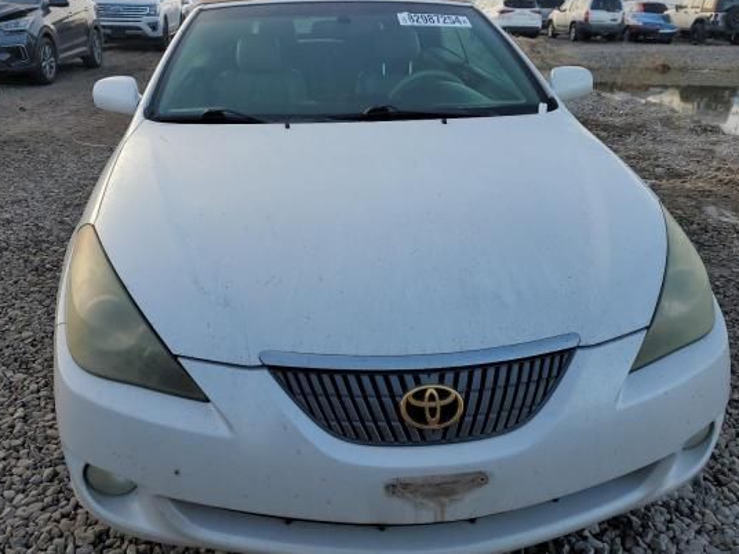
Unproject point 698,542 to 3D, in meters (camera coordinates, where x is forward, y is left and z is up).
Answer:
(1.98, -0.92, -0.74)

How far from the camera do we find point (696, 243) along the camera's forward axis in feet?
13.7

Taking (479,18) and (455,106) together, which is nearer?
(455,106)

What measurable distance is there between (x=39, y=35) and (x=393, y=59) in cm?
815

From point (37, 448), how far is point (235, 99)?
1.44 meters

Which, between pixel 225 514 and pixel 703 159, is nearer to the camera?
pixel 225 514

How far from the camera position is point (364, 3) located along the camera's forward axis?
312 centimetres

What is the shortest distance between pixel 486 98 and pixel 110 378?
1.89 metres

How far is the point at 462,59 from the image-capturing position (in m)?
3.06

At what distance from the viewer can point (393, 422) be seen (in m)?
1.48

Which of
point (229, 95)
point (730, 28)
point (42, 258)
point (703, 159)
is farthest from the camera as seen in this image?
point (730, 28)

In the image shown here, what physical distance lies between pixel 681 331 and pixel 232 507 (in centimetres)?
115

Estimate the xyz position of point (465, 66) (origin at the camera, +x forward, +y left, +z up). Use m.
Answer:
(3.04, -0.42, 0.92)

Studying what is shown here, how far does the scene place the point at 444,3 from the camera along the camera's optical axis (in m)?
3.27

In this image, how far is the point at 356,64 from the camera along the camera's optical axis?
9.52 feet

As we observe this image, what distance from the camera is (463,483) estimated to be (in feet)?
4.84

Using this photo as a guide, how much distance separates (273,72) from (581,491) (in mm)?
1993

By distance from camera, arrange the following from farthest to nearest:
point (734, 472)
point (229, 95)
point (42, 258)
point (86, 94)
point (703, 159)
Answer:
point (86, 94) > point (703, 159) > point (42, 258) > point (229, 95) > point (734, 472)

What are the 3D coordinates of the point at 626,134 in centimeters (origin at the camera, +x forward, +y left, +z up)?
(762, -279, 155)

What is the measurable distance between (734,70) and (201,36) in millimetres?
19438

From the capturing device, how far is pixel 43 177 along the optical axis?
552 centimetres

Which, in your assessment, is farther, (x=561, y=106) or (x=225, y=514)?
(x=561, y=106)

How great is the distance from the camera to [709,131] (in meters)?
8.29
